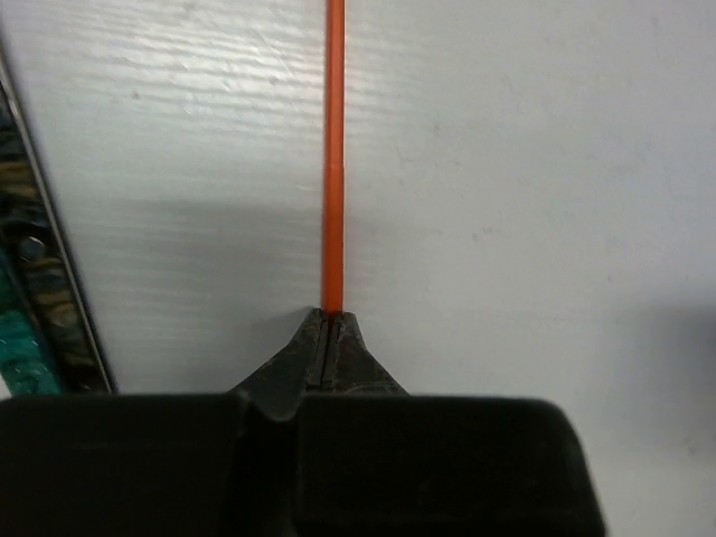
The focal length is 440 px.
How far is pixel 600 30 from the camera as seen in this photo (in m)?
0.150

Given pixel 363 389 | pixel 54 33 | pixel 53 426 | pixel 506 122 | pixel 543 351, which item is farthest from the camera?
pixel 543 351

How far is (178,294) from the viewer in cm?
13.8

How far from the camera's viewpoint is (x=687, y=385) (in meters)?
0.202

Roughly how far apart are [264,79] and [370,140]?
0.037 meters

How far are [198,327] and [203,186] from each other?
45 mm

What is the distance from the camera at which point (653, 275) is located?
182 mm

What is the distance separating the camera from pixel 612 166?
0.539 feet

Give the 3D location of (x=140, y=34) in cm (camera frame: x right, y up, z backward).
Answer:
(-5.7, 6.5, -11.9)

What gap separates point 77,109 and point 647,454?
26.8 centimetres

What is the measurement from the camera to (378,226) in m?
0.148

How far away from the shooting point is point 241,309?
0.472ft

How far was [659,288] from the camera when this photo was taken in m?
0.184

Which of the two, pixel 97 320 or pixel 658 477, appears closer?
pixel 97 320

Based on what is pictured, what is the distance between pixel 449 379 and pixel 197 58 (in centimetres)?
13.9

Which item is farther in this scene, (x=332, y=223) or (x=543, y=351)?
(x=543, y=351)

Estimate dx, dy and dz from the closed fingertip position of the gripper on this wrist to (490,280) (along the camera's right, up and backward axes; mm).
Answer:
(58, 14, -14)

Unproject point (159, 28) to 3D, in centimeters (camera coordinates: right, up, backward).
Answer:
(-5.2, 6.7, -11.9)

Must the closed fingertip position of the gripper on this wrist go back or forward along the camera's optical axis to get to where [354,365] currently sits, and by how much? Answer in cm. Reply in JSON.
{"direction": "back", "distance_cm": 5.4}

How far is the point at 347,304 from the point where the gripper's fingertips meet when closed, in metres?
0.008

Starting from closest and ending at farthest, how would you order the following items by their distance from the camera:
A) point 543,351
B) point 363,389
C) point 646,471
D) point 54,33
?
point 363,389 < point 54,33 < point 543,351 < point 646,471

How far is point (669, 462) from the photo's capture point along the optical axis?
0.693 ft

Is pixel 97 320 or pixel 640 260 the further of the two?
pixel 640 260

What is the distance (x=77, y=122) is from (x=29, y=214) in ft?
0.093

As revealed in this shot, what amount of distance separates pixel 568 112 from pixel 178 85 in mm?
130

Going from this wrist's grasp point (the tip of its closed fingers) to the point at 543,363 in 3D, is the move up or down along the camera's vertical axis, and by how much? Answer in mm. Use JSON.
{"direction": "down", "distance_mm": 20}

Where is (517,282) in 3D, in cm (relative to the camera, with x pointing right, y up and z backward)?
(6.4, -0.4, -16.7)
